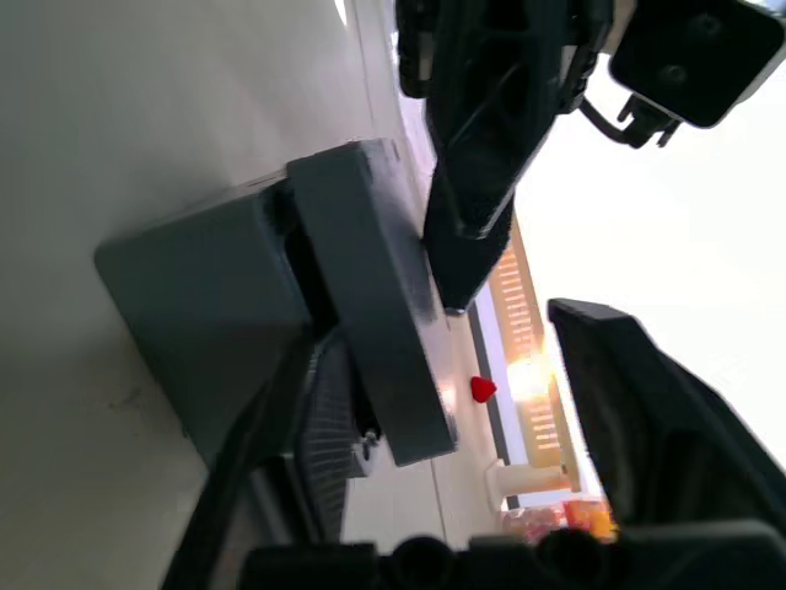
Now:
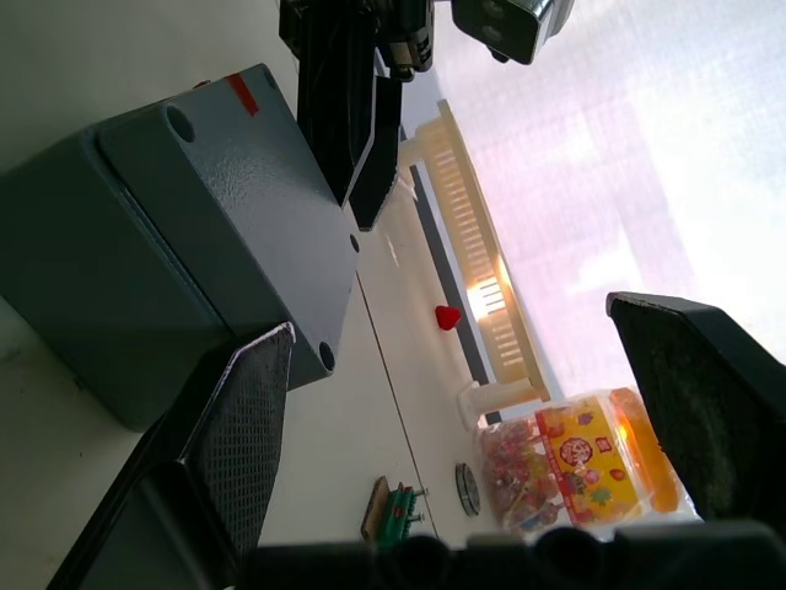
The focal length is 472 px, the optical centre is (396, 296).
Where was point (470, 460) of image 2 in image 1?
hidden
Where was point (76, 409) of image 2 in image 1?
[177, 458]
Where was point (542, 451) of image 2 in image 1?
hidden
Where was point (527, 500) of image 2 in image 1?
out of view
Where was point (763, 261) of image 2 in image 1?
out of view
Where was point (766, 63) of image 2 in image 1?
out of view
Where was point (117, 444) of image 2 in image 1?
hidden
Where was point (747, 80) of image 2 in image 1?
out of view
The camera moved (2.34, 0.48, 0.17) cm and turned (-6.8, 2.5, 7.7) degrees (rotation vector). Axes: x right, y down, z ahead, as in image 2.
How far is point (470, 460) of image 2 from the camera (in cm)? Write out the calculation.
Match in image 1: hidden, so can't triangulate
Depth by eye ≈ 45.7 cm
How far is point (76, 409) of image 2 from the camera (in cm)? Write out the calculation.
Match in image 1: (177, 458)
Lens distortion: too large to triangulate
Depth by eye ≈ 10.6 cm
